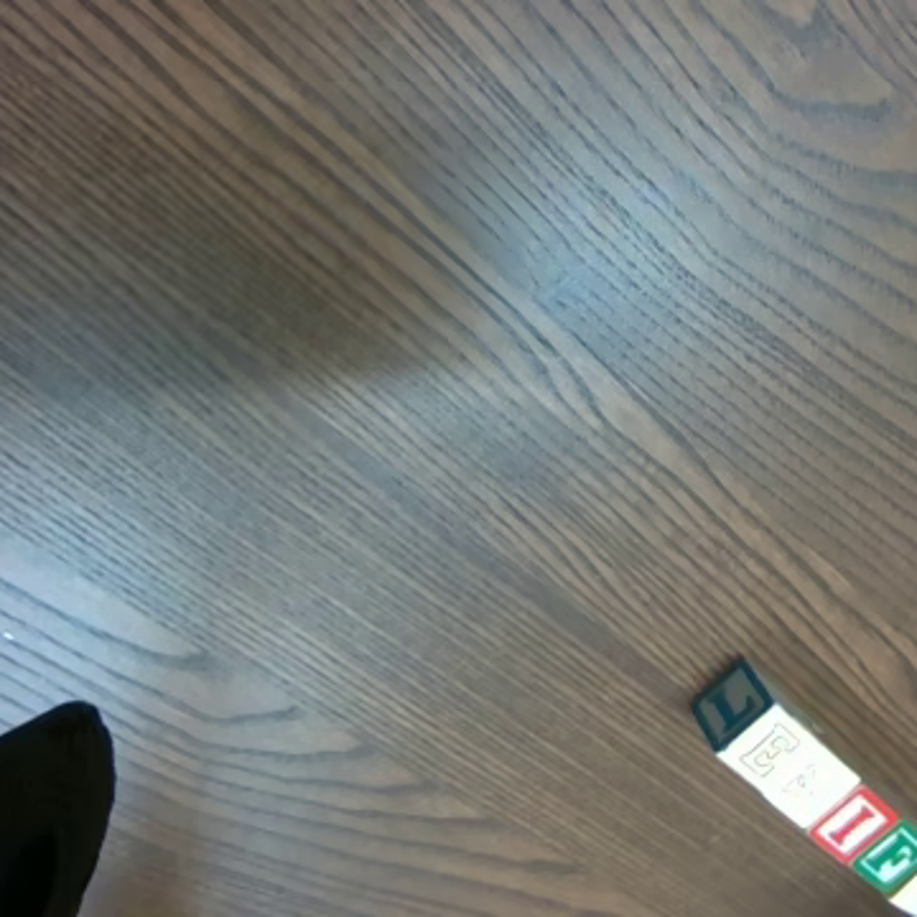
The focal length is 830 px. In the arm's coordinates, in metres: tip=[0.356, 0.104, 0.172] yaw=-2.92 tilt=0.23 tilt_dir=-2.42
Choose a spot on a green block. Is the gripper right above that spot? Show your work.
Green block: at (890, 864)
Going straight down, the gripper lands at: (417, 376)
Error right in the image: about 0.185 m
Error up in the image: about -0.207 m
Image right, in the arm's axes = (cos(yaw), sin(yaw)) = (cos(-2.92), sin(-2.92)) = (-0.976, -0.220)
Image up, in the arm's axes = (-sin(yaw), cos(yaw)) = (0.220, -0.976)
Move = error right * image right + error up * image up = 0.185 * (-0.976, -0.220) + (-0.207) * (0.220, -0.976) = (-0.226, 0.161) m
New position = tip + move = (0.356, 0.104) + (-0.226, 0.161) = (0.130, 0.265) m
Length of the move = sqrt((-0.226)^2 + 0.161^2) = 0.277 m
Lined up (within 0.02 m)? 0.277 >= 0.02, so no
